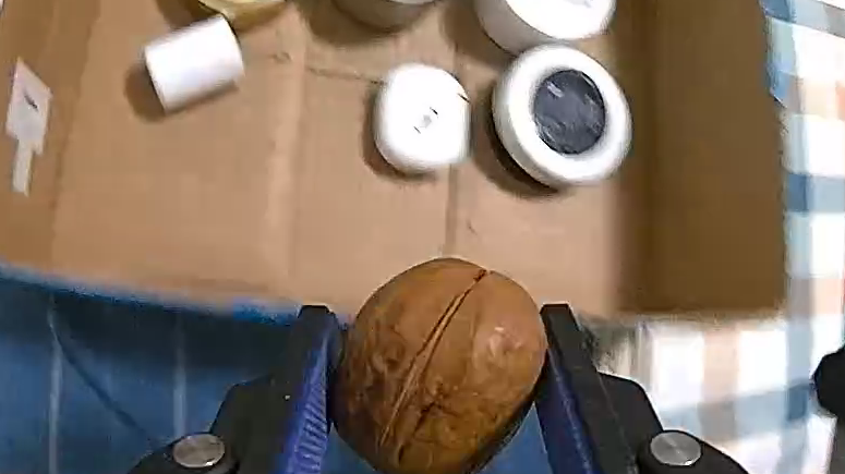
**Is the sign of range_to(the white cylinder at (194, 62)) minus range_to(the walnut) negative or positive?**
positive

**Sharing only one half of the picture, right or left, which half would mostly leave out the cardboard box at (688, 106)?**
left

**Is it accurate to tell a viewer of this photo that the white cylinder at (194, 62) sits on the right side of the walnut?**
no

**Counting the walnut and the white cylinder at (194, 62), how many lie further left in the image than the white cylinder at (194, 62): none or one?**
none

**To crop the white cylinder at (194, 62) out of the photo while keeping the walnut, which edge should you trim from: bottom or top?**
top

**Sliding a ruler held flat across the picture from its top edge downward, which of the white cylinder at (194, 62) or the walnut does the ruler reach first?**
the white cylinder

